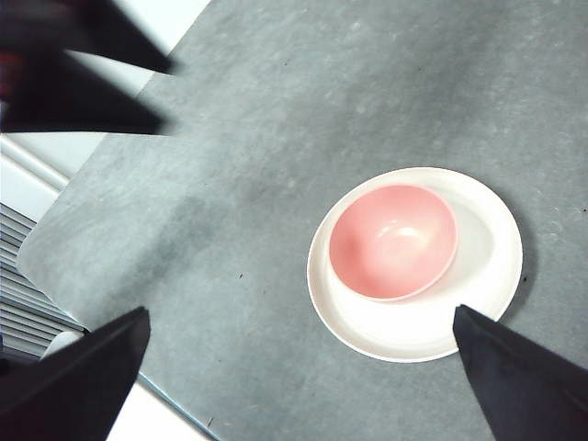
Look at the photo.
* **the spot at column 573, row 21 or the spot at column 457, row 267 in front:** spot at column 457, row 267
* **the spot at column 435, row 311 → the spot at column 244, row 268 length (meters):** 0.224
* **foreground pick, the spot at column 435, row 311 vs the spot at column 212, row 326:** spot at column 435, row 311
* **depth of the spot at column 243, row 289 (meters):** 0.480
* **distance from camera to the spot at column 197, row 170 (meters):** 0.631
